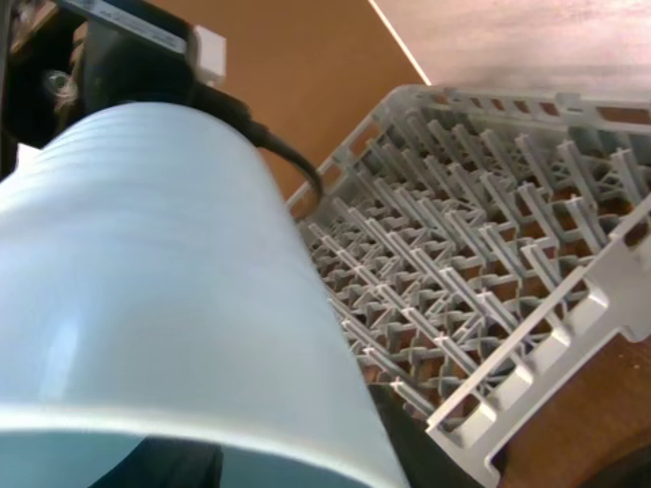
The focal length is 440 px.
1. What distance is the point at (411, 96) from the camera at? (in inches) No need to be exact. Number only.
28
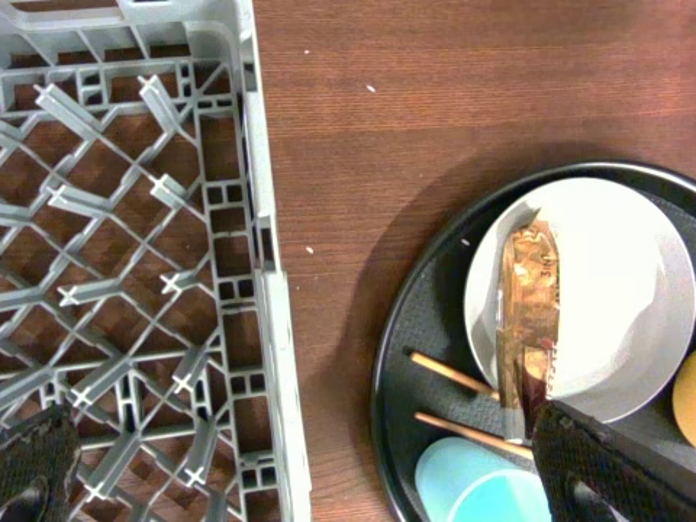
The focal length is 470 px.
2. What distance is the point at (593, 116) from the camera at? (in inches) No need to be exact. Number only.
15
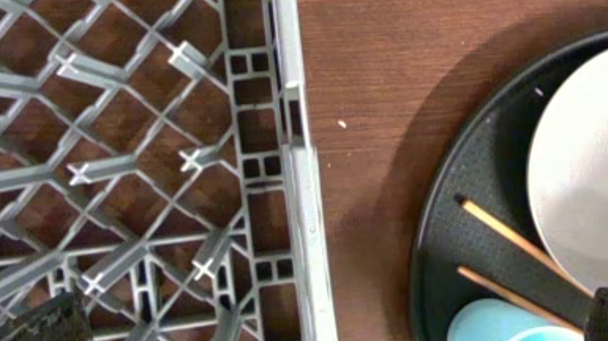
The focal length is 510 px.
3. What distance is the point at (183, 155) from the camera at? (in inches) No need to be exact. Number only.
13
